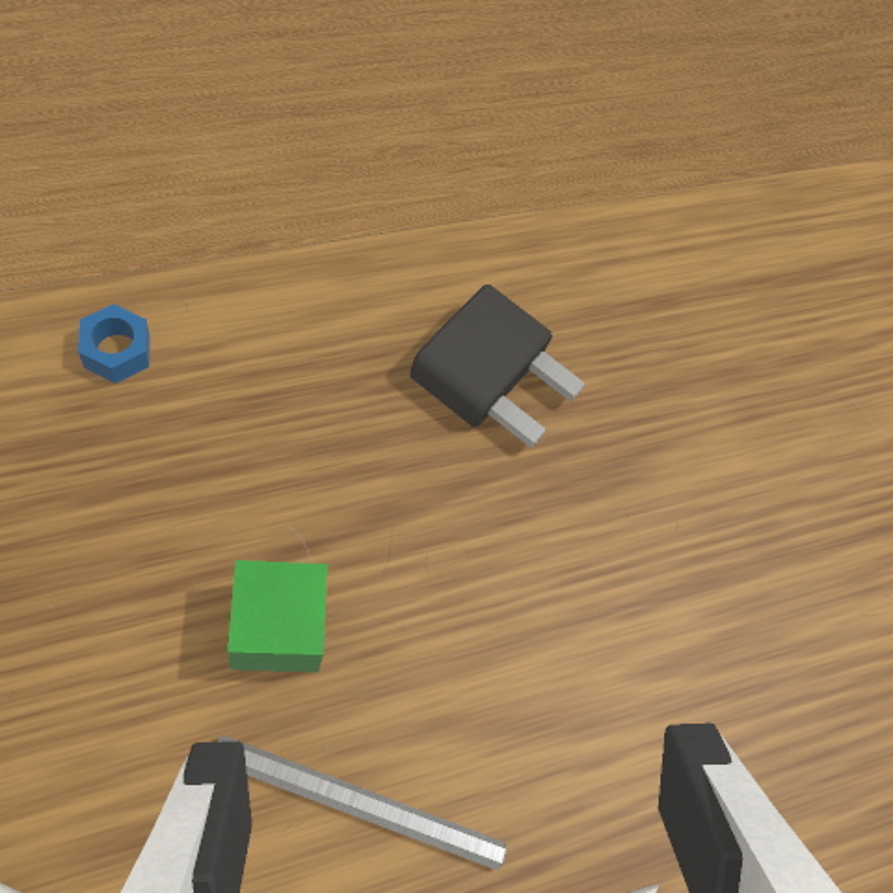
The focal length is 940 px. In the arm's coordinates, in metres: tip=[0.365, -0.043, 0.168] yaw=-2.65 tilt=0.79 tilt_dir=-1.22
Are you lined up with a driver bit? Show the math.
Driver bit: at (373, 808)
Spot straight below the gripper: (356, 820)
Error right in the image: about 0.004 m
Error up in the image: about 0.003 m
Image right, in the arm's axes = (cos(yaw), sin(yaw)) = (cos(-2.65), sin(-2.65)) = (-0.882, -0.472)
Image up, in the arm's axes = (-sin(yaw), cos(yaw)) = (0.472, -0.882)
Move = error right * image right + error up * image up = 0.004 * (-0.882, -0.472) + 0.003 * (0.472, -0.882) = (-0.002, -0.005) m
Goal = tip + move = (0.365, -0.043) + (-0.002, -0.005) = (0.363, -0.048) m
Length of the move = sqrt((-0.002)^2 + (-0.005)^2) = 0.005 m
Lined up (within 0.02 m)? 0.005 < 0.02, so yes
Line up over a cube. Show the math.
Cube: at (278, 616)
Spot straight below the gripper: (356, 820)
Error right in the image: about -0.021 m
Error up in the image: about 0.049 m
Image right, in the arm's axes = (cos(yaw), sin(yaw)) = (cos(-2.65), sin(-2.65)) = (-0.882, -0.472)
Image up, in the arm's axes = (-sin(yaw), cos(yaw)) = (0.472, -0.882)
Move = error right * image right + error up * image up = -0.021 * (-0.882, -0.472) + 0.049 * (0.472, -0.882) = (0.042, -0.033) m
Goal = tip + move = (0.365, -0.043) + (0.042, -0.033) = (0.407, -0.076) m
Length of the move = sqrt(0.042^2 + (-0.033)^2) = 0.053 m
Lined up before moving (within 0.02 m)? 0.053 >= 0.02, so no
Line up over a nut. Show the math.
Nut: at (106, 328)
Spot straight below the gripper: (356, 820)
Error right in the image: about -0.076 m
Error up in the image: about 0.143 m
Image right, in the arm's axes = (cos(yaw), sin(yaw)) = (cos(-2.65), sin(-2.65)) = (-0.882, -0.472)
Image up, in the arm's axes = (-sin(yaw), cos(yaw)) = (0.472, -0.882)
Move = error right * image right + error up * image up = -0.076 * (-0.882, -0.472) + 0.143 * (0.472, -0.882) = (0.135, -0.090) m
Goal = tip + move = (0.365, -0.043) + (0.135, -0.090) = (0.500, -0.133) m
Length of the move = sqrt(0.135^2 + (-0.090)^2) = 0.162 m
Lined up before moving (within 0.02 m)? 0.162 >= 0.02, so no
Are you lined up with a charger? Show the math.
Charger: at (490, 363)
Spot straight below the gripper: (356, 820)
Error right in the image: about 0.041 m
Error up in the image: about 0.129 m
Image right, in the arm's axes = (cos(yaw), sin(yaw)) = (cos(-2.65), sin(-2.65)) = (-0.882, -0.472)
Image up, in the arm's axes = (-sin(yaw), cos(yaw)) = (0.472, -0.882)
Move = error right * image right + error up * image up = 0.041 * (-0.882, -0.472) + 0.129 * (0.472, -0.882) = (0.025, -0.133) m
Goal = tip + move = (0.365, -0.043) + (0.025, -0.133) = (0.390, -0.176) m
Length of the move = sqrt(0.025^2 + (-0.133)^2) = 0.135 m
Lined up (within 0.02 m)? 0.135 >= 0.02, so no
